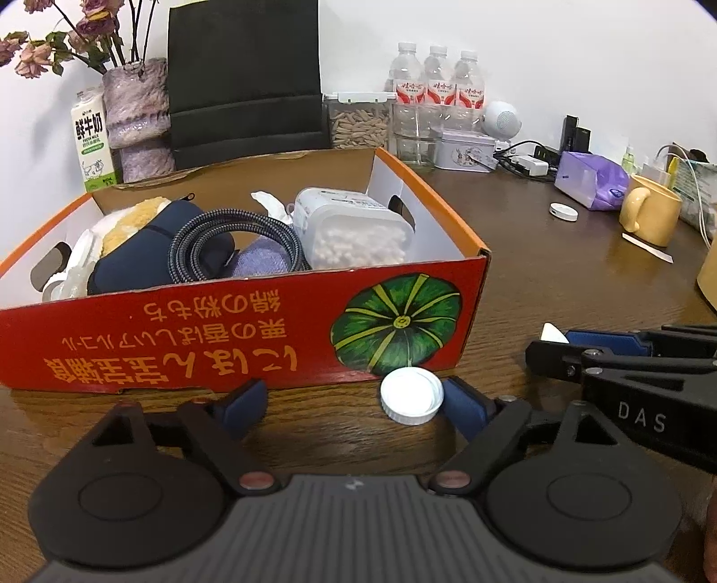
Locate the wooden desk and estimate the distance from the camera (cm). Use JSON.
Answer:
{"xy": [560, 287], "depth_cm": 24.1}

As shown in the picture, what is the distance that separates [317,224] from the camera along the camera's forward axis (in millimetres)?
199

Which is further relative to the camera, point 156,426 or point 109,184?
point 109,184

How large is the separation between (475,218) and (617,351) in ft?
0.800

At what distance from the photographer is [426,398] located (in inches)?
5.95

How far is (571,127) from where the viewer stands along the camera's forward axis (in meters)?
0.590

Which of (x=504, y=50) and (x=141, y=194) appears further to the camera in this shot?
(x=504, y=50)

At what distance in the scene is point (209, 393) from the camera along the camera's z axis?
0.160 metres

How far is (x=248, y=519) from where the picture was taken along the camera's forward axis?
0.047 metres

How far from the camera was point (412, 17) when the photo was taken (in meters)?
0.460

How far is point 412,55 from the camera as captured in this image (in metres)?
0.479

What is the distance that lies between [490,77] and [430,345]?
2.154 ft

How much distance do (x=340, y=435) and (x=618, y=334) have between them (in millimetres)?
156

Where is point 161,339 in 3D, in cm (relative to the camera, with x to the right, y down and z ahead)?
(-8.6, 1.7, 13.0)

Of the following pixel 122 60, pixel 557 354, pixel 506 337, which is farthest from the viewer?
pixel 122 60

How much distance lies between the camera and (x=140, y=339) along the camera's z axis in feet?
0.420

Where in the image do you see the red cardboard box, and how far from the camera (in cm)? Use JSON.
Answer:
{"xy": [250, 332], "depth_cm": 13.5}

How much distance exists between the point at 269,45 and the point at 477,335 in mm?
498

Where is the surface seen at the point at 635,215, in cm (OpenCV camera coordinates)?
(36.8, -11.2, 31.5)

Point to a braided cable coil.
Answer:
(232, 242)
